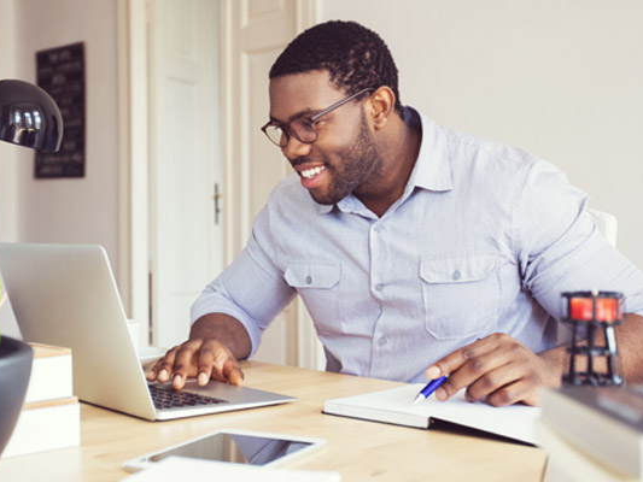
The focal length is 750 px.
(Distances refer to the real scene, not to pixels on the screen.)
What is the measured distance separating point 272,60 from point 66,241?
5.74ft

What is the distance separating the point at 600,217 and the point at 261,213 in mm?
727

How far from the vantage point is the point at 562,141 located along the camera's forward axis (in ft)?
6.93

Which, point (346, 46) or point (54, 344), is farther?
point (346, 46)

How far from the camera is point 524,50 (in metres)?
2.18

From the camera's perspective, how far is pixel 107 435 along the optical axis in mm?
881

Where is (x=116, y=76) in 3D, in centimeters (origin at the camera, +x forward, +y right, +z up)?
(377, -104, 83)

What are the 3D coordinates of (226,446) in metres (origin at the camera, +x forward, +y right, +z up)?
(0.79, -0.10, -0.22)

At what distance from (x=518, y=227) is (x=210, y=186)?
294cm

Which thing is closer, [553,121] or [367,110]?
[367,110]

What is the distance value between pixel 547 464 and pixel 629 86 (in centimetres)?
150

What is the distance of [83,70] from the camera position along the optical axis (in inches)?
157

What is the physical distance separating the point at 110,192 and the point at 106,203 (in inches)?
2.5

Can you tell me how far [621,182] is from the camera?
1999 mm

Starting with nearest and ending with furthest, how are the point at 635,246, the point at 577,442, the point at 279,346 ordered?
the point at 577,442 < the point at 635,246 < the point at 279,346

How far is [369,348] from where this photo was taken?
1.50 metres

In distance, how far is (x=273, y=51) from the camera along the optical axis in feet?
10.1

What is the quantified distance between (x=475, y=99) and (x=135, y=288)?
6.89 feet

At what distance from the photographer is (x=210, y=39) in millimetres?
4139

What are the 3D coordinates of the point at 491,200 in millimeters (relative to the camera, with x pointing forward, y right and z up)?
(1410, 320, 76)

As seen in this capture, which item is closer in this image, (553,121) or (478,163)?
(478,163)

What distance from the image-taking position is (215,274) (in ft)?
13.9

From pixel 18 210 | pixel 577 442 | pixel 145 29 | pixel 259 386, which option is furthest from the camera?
pixel 18 210
